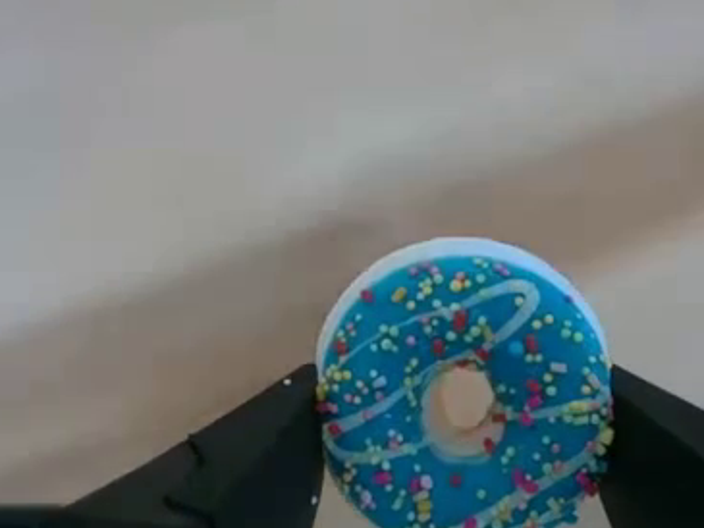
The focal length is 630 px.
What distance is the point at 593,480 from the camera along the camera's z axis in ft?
0.29

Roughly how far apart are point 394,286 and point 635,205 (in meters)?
0.07

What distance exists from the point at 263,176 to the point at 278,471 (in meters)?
0.07

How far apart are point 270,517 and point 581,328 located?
4.9 cm

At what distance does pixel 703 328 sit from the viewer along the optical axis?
0.427 ft

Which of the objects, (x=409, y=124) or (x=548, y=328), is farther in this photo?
(x=409, y=124)

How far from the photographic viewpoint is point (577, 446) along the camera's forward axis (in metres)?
0.09

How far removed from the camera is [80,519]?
0.04m

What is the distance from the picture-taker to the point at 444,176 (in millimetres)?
133

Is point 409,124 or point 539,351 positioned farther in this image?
point 409,124

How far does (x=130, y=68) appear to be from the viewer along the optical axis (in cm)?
13.6

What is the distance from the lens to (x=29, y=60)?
136 millimetres

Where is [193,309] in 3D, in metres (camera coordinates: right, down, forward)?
(-0.033, 0.010, 0.133)

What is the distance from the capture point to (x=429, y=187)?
0.437ft

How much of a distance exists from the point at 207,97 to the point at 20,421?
0.08m

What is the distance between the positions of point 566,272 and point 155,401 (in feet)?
0.30

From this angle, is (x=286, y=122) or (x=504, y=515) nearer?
(x=504, y=515)

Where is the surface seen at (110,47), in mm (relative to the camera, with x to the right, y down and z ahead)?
(-50, -45, 136)

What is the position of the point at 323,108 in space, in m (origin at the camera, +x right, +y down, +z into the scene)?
(-0.006, -0.033, 0.134)

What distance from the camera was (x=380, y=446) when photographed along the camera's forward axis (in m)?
0.09

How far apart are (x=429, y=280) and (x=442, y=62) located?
65 millimetres
